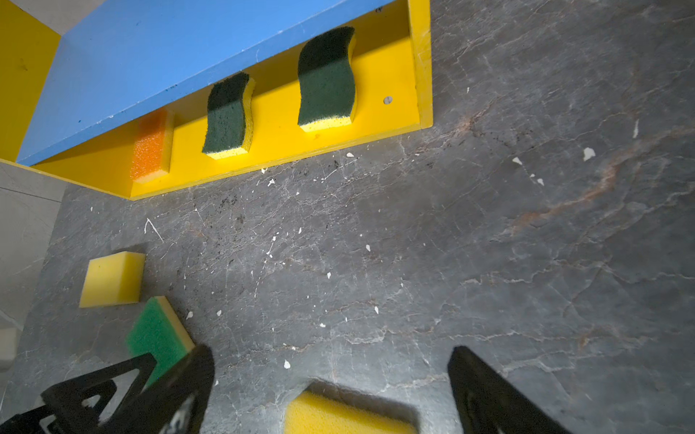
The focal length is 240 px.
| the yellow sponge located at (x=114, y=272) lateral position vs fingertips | left by 0.32m |
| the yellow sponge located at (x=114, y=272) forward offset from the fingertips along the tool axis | 0.24m |
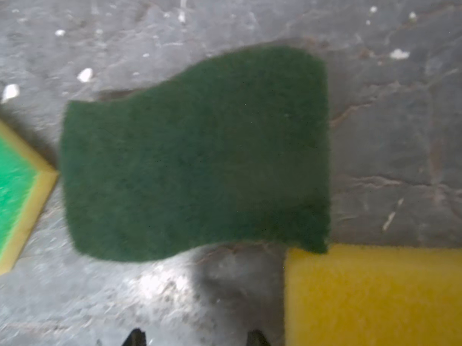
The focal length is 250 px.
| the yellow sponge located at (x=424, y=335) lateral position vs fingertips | right by 0.07m |
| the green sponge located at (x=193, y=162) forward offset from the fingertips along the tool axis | 0.03m |
